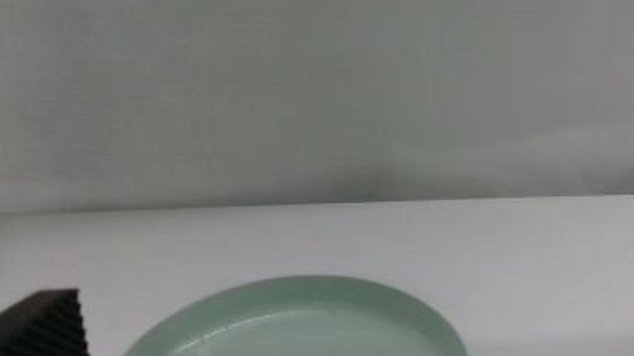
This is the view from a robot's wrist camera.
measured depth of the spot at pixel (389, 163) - 61.7 centimetres
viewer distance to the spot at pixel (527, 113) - 60.0 centimetres
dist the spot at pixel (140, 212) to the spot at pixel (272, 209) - 10.6 centimetres
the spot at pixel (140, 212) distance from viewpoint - 62.3 centimetres
